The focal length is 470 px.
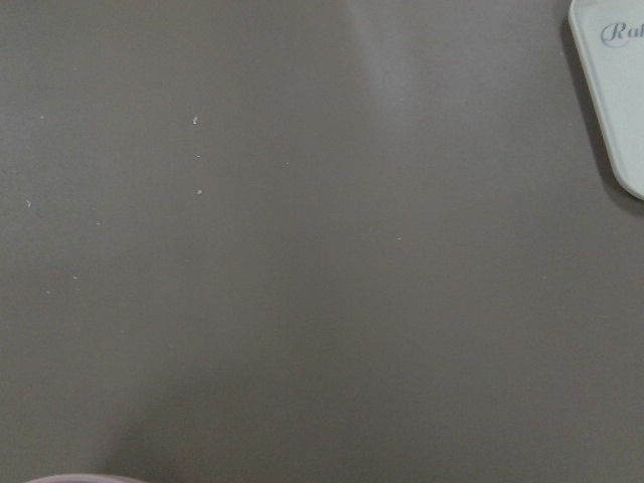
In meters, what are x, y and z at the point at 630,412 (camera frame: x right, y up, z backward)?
(0.226, -0.123, -0.342)

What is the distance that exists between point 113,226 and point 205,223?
0.081m

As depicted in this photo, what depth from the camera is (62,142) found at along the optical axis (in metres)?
0.430

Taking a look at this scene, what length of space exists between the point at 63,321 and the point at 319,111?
28.2cm

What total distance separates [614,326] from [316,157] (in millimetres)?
274

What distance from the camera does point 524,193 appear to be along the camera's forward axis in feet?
1.289

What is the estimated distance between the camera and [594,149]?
0.401 meters

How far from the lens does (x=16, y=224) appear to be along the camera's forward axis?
16.08 inches

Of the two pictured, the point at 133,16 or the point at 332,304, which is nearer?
the point at 332,304

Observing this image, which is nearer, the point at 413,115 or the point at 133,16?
the point at 413,115

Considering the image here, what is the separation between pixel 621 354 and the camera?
353 millimetres

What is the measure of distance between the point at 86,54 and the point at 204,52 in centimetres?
11.8

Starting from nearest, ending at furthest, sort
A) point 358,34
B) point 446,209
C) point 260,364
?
point 260,364
point 446,209
point 358,34

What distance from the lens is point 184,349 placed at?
371 millimetres

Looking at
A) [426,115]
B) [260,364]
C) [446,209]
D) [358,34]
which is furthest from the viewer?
[358,34]

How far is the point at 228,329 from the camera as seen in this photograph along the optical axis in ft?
1.228

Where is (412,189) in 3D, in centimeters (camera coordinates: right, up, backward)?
(7.6, 4.7, -40.0)

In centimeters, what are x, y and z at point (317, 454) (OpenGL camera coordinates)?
(-0.4, -15.5, -34.5)

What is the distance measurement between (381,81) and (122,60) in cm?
25.1

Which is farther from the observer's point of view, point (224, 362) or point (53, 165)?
point (53, 165)

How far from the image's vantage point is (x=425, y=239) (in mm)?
387

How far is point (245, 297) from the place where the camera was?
38.1 centimetres

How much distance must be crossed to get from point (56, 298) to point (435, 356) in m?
0.311
